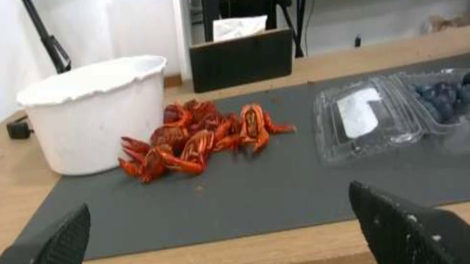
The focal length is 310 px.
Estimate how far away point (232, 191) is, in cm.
34.6
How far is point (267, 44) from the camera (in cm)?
68.9
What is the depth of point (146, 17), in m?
0.79
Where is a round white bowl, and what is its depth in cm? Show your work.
Location: (92, 111)
Edge pixels: (36, 135), (163, 98)
Size in the image = √((163 - 36)² + (135 - 98)²) = 132 px
True size ≈ 18.5 cm
Depth = focal length × true size / size in the image = 310 × 18.5 / 132 = 43.4 cm
